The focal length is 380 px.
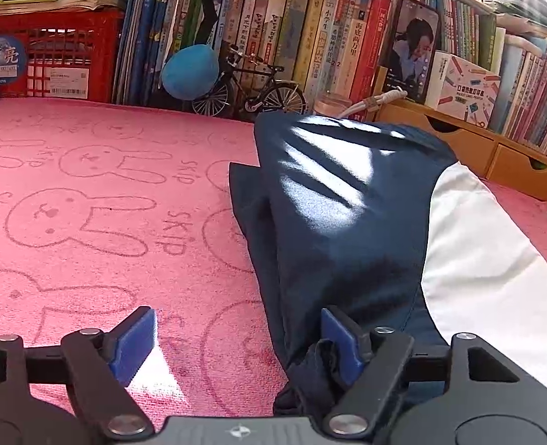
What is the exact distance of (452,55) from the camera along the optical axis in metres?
0.48

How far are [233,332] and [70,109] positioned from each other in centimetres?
38.7

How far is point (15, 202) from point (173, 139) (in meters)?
0.20

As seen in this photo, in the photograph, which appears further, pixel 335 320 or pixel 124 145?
pixel 124 145

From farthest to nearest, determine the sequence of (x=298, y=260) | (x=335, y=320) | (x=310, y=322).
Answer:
(x=298, y=260) → (x=310, y=322) → (x=335, y=320)

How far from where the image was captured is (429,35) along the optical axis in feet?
1.69

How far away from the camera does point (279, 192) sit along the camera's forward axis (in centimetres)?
20.7

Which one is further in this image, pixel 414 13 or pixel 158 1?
pixel 414 13

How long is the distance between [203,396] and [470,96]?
578mm

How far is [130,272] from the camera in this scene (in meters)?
0.20

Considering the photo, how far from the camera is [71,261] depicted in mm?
192

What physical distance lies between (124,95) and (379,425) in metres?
0.50

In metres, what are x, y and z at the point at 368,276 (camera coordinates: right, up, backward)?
(0.044, -0.024, -0.169)

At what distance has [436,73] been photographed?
0.52 m

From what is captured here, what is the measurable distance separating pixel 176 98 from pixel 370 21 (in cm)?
30.1

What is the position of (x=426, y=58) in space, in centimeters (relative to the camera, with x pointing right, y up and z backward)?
(25.0, 26.0, -52.7)

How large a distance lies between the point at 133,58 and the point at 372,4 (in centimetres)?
34.5

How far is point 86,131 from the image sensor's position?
36.3 centimetres

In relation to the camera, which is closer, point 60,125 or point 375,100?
point 60,125

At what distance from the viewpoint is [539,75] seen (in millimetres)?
523

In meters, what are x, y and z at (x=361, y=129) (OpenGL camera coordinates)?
(0.068, 0.071, -0.276)

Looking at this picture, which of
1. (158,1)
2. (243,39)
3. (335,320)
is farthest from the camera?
(243,39)

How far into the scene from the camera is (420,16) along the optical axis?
0.50m
